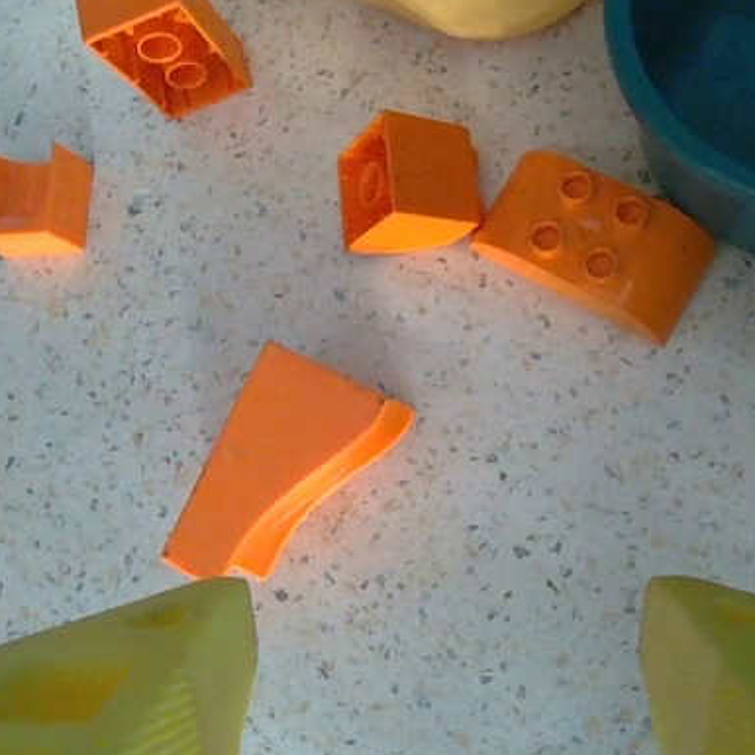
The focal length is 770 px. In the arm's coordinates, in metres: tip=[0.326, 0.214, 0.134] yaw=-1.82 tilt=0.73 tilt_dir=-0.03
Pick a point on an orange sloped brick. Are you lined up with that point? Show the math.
Orange sloped brick: at (616, 250)
Spot straight below the gripper: (530, 568)
Offset right in the image ≈ 0.028 m
Offset up in the image ≈ 0.081 m
Image right, in the arm's axes = (cos(yaw), sin(yaw)) = (cos(-1.82), sin(-1.82)) = (-0.247, -0.969)
Image up, in the arm's axes = (-sin(yaw), cos(yaw)) = (0.969, -0.247)
Move = offset right * image right + offset up * image up = 0.028 * (-0.247, -0.969) + 0.081 * (0.969, -0.247) = (0.072, -0.047) m
New position = tip + move = (0.326, 0.214) + (0.072, -0.047) = (0.398, 0.167) m
Distance to move = sqrt(0.072^2 + (-0.047)^2) = 0.086 m
Lined up (within 0.02 m)? 0.086 >= 0.02, so no
